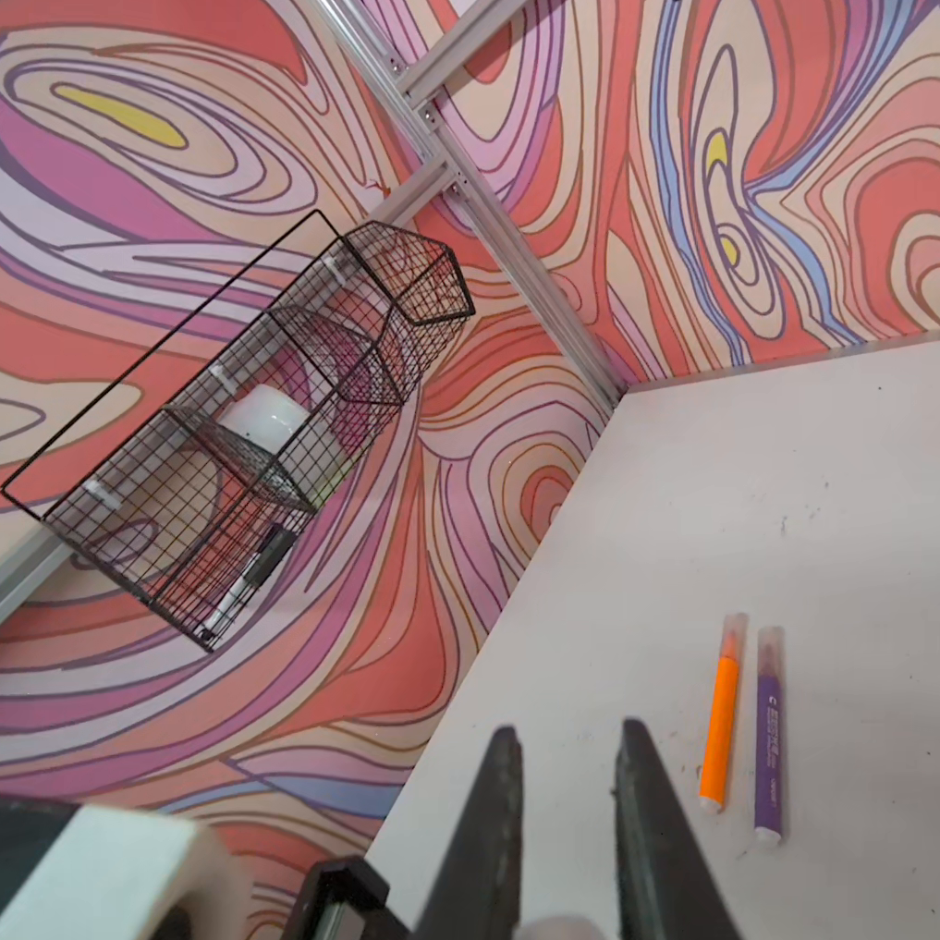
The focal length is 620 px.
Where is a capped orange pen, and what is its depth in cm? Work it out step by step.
Position in the image: (719, 717)
Edges: (711, 800), (734, 616)
Span in pixels = sqrt((734 - 711)**2 + (800 - 616)**2) = 185 px
True span ~ 12.7 cm
Distance = focal length * true span / span in pixels = 620 * 12.7 / 185 = 42.6 cm
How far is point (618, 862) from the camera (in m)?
0.07
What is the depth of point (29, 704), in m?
0.49
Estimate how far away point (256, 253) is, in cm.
62.9
